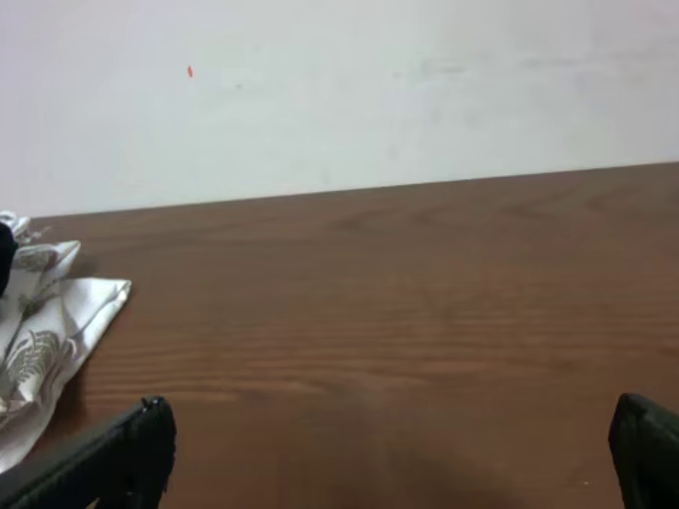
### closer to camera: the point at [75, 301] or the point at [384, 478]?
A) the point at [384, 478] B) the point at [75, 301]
A

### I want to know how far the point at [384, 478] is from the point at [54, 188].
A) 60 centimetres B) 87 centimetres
A

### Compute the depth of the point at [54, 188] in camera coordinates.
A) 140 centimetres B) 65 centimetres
B

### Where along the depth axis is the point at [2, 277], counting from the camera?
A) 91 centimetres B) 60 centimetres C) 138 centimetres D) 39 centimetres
D

